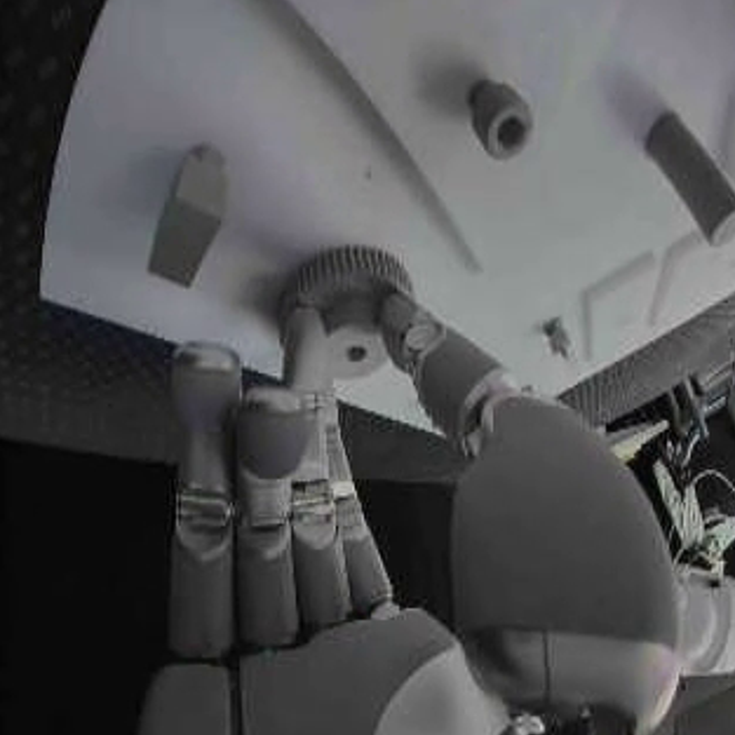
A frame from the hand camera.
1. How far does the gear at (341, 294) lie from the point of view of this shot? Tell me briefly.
4.9 in from the camera.
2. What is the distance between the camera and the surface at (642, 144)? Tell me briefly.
Roughly 3.0 in.
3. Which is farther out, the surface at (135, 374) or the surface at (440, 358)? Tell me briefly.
The more distant is the surface at (135, 374).
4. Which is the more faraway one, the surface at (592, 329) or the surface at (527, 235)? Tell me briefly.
The surface at (592, 329) lies farther out.
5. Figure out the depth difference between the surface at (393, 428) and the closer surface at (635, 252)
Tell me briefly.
The surface at (393, 428) is 5.6 in farther back.
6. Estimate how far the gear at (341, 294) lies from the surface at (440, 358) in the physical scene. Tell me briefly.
The distance is about 1.9 in.
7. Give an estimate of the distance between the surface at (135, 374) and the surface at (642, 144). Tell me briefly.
It's about 9.1 in.
